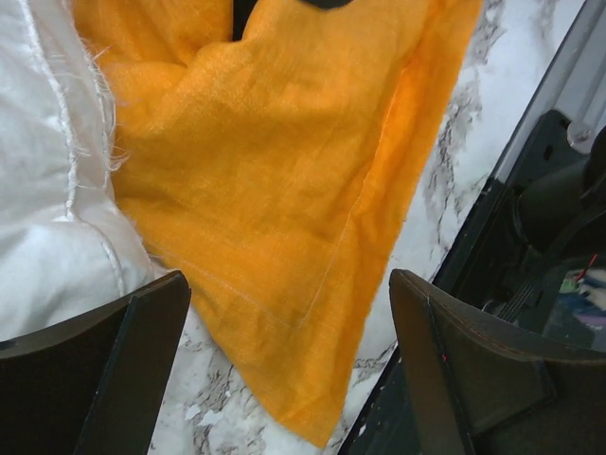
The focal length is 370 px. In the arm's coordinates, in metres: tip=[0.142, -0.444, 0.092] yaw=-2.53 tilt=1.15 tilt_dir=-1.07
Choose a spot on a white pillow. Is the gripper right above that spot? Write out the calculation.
White pillow: at (72, 255)
Spot straight below the gripper: (264, 294)
Offset right in the image ≈ -0.070 m
Offset up in the image ≈ 0.000 m
Image right, in the arm's axes = (cos(yaw), sin(yaw)) = (cos(-2.53), sin(-2.53)) = (-0.819, -0.574)
Image up, in the arm's axes = (-sin(yaw), cos(yaw)) = (0.574, -0.819)
Move = offset right × image right + offset up × image up = -0.070 × (-0.819, -0.574) + 0.000 × (0.574, -0.819) = (0.057, 0.040) m
New position = tip + move = (0.142, -0.444) + (0.057, 0.040) = (0.199, -0.404) m
Distance to move = √(0.057² + 0.040²) = 0.070 m
Lined up (within 0.02 m)? 0.070 ≥ 0.02, so no
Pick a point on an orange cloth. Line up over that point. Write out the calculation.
Orange cloth: at (278, 144)
Spot straight below the gripper: (264, 294)
Offset right in the image ≈ 0.002 m
Offset up in the image ≈ 0.079 m
Image right, in the arm's axes = (cos(yaw), sin(yaw)) = (cos(-2.53), sin(-2.53)) = (-0.819, -0.574)
Image up, in the arm's axes = (-sin(yaw), cos(yaw)) = (0.574, -0.819)
Move = offset right × image right + offset up × image up = 0.002 × (-0.819, -0.574) + 0.079 × (0.574, -0.819) = (0.044, -0.066) m
New position = tip + move = (0.142, -0.444) + (0.044, -0.066) = (0.186, -0.510) m
Distance to move = √(0.044² + (-0.066)²) = 0.079 m
Lined up before moving (within 0.02 m)? 0.079 ≥ 0.02, so no
